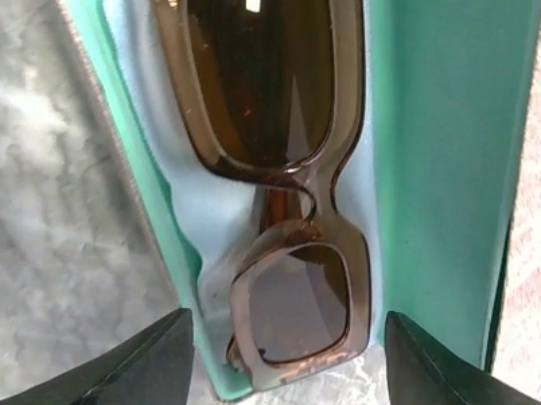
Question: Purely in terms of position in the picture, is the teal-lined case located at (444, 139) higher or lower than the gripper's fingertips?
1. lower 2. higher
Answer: 2

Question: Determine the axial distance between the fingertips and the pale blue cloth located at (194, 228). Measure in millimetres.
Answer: 16 mm

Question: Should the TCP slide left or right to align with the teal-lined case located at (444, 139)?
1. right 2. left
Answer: 1

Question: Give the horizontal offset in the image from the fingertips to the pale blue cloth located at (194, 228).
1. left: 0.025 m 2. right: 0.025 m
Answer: 1

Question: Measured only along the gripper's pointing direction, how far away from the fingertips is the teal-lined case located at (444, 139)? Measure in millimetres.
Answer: 12 mm

